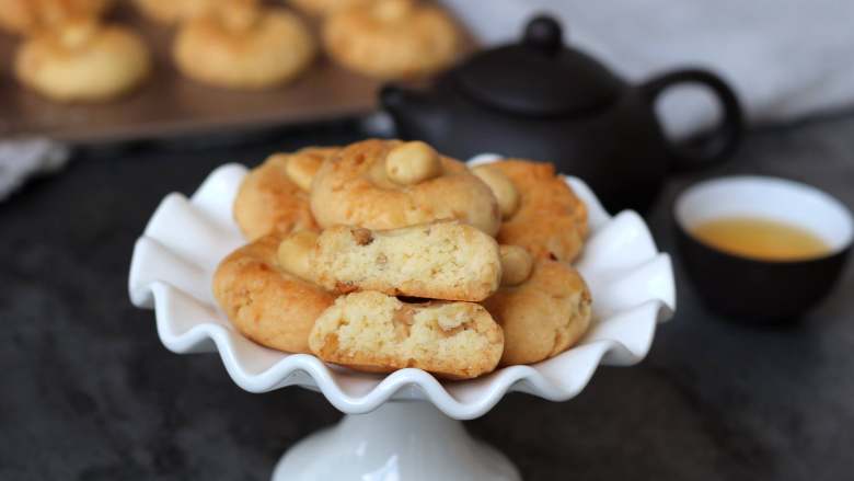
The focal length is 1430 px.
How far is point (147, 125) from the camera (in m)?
0.690
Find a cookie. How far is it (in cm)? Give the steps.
Pixel: (408, 261)
Endpoints: (297, 254), (500, 265)
Span in pixels = √((500 − 297)² + (265 − 254)²) = 203 px
Actual span ≈ 5.4 cm
Distance from the camera = focal length × actual span ÷ span in pixels = 1430 × 5.4 ÷ 203 = 38.0 cm
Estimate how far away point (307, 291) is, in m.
0.397
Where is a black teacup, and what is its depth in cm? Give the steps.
Pixel: (761, 275)
Endpoints: (678, 236), (844, 258)
Span in pixels = √((844 − 678)² + (258 − 236)²) = 167 px
Actual span ≈ 6.5 cm
Distance from the camera = focal length × actual span ÷ span in pixels = 1430 × 6.5 ÷ 167 = 55.7 cm
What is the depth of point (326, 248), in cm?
38.4
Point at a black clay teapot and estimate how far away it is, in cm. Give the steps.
Pixel: (561, 115)
Endpoints: (383, 89), (738, 141)
Span in pixels = √((738 − 383)² + (141 − 89)²) = 359 px
Actual span ≈ 13.9 cm
Distance from the camera = focal length × actual span ÷ span in pixels = 1430 × 13.9 ÷ 359 = 55.4 cm
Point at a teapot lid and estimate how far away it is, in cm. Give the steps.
Pixel: (538, 75)
Endpoints: (457, 70), (621, 81)
Span in pixels = √((621 − 457)² + (81 − 70)²) = 164 px
Actual span ≈ 6.3 cm
Distance from the camera = focal length × actual span ÷ span in pixels = 1430 × 6.3 ÷ 164 = 54.9 cm
